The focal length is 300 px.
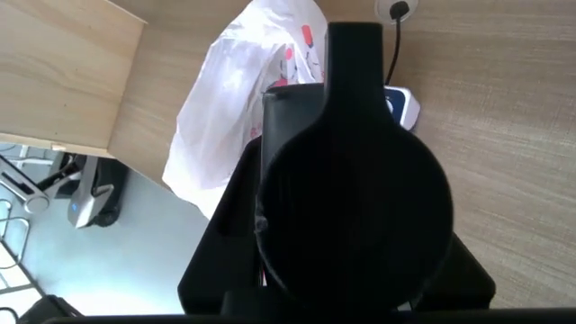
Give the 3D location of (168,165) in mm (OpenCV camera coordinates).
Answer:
(-185, 7, 454)

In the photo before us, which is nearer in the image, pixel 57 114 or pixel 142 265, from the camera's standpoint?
pixel 57 114

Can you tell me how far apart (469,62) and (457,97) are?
0.044m

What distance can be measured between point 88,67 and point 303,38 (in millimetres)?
513

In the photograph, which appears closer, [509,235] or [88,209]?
[509,235]

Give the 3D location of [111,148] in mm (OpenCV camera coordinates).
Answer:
(-421, -27, 693)

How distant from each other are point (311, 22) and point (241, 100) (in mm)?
167

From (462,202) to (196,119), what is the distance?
15.98 inches

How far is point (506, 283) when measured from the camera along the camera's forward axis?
11.59 inches

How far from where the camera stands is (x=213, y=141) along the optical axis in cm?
49.7

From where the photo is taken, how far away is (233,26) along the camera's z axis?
0.463m

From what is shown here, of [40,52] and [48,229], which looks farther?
[48,229]

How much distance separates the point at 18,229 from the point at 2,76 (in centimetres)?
282.4

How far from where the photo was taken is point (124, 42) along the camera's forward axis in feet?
2.164

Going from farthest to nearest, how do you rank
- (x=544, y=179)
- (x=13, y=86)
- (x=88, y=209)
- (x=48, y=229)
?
1. (x=48, y=229)
2. (x=88, y=209)
3. (x=13, y=86)
4. (x=544, y=179)

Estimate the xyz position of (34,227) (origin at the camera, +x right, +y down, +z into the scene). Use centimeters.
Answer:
(-214.3, 56.7, 244.7)

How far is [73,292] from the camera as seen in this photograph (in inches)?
78.52

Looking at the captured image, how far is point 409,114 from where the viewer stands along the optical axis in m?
0.332

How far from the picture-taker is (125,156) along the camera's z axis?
0.659 m

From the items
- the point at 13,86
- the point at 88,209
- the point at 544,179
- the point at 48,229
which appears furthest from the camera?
the point at 48,229

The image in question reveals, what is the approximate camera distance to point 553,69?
302 millimetres

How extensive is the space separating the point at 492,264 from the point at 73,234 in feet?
8.488

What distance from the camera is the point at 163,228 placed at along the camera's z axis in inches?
65.00
